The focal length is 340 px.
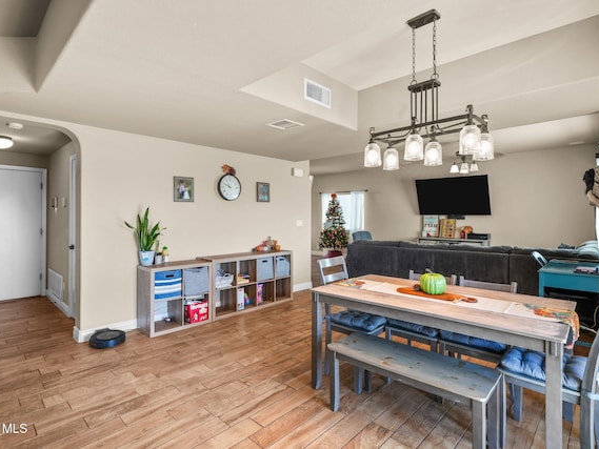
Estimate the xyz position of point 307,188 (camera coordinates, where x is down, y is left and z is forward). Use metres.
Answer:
(-0.62, -0.14, 5.85)

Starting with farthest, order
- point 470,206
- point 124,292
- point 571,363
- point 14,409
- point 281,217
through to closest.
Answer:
1. point 470,206
2. point 281,217
3. point 124,292
4. point 14,409
5. point 571,363

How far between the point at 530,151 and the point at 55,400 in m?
7.78

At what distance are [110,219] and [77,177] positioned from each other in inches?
20.6

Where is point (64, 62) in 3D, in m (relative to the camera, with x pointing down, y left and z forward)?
(-0.96, 1.40, 1.98)

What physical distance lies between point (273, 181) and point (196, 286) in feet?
6.95

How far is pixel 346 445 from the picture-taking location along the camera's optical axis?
6.26ft

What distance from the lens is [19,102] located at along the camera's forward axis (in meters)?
2.64

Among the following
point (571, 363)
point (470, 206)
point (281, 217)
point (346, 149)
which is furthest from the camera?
point (470, 206)

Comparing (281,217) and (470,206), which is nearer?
(281,217)

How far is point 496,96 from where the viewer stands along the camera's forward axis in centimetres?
268

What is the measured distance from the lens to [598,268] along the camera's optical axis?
3259mm

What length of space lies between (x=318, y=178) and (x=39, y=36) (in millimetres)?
8092

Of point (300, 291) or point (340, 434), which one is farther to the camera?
point (300, 291)

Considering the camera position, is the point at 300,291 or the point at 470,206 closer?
the point at 300,291

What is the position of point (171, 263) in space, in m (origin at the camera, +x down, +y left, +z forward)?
(0.46, 1.54, 4.01)

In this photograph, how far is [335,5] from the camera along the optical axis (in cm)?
151

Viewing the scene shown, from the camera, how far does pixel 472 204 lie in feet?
23.2

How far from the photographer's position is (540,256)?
12.5 feet

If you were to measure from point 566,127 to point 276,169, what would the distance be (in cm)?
415

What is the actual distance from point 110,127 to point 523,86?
373cm

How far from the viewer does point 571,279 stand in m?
3.18

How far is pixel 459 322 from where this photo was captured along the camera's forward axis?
6.02ft
